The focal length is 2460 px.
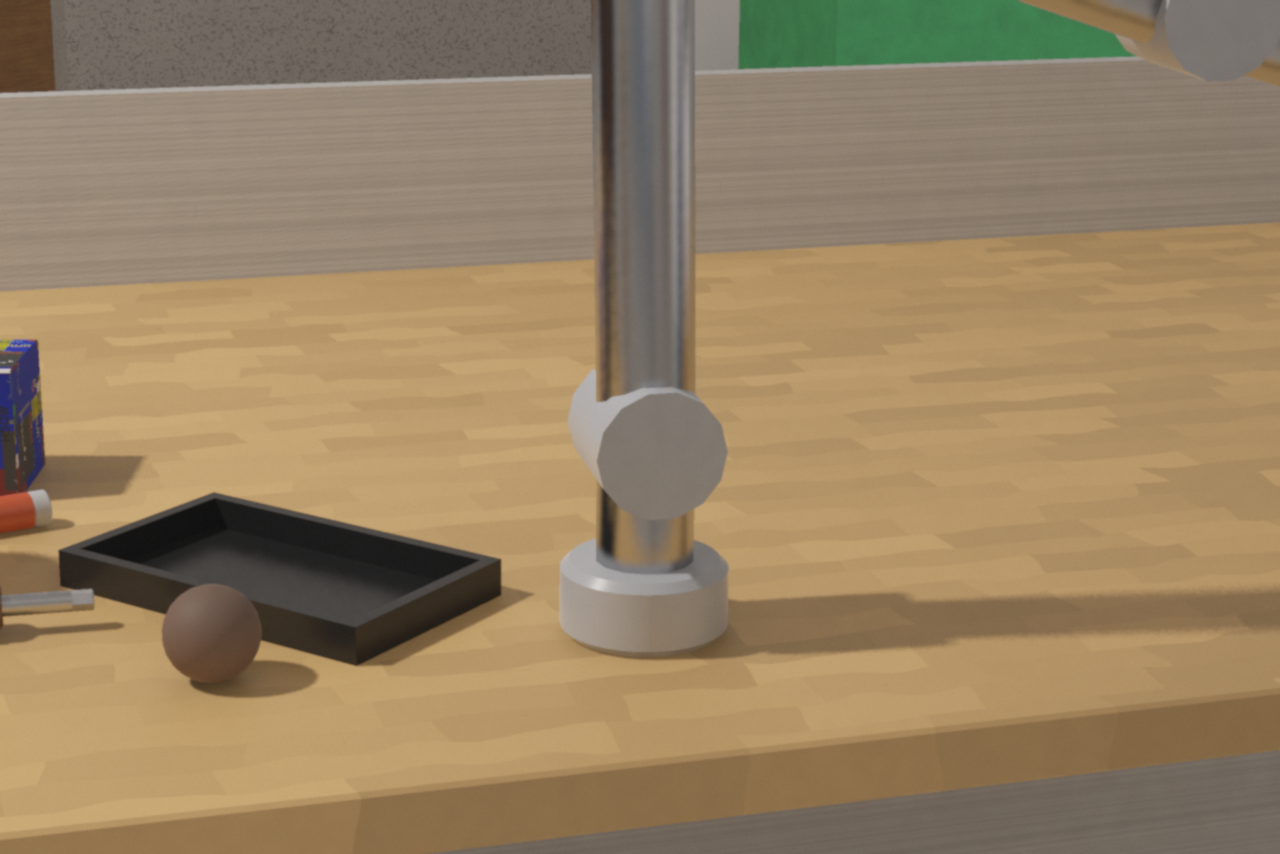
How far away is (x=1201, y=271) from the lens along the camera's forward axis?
1877mm

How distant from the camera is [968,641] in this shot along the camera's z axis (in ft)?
3.705

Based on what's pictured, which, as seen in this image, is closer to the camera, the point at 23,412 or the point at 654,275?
the point at 654,275

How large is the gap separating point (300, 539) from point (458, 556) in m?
0.099

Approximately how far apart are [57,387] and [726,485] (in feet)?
1.472

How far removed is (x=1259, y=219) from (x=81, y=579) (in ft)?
3.940

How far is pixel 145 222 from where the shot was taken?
178.8 centimetres

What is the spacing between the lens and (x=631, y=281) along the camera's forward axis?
1071 mm

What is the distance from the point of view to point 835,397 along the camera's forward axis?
1.525 m

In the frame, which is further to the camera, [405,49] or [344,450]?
[405,49]

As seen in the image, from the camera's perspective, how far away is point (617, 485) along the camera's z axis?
108.3cm

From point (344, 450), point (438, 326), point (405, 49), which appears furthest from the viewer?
point (405, 49)

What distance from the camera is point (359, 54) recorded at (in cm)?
273.8

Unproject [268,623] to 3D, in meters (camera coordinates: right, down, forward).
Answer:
(-0.168, 0.089, 1.116)

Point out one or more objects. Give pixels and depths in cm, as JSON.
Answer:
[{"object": "ball", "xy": [211, 633], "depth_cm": 104.9}]

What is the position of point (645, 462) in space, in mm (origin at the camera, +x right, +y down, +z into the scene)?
(2, 16, 1083)

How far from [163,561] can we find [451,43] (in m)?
1.629

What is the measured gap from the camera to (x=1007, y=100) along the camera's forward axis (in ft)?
6.423
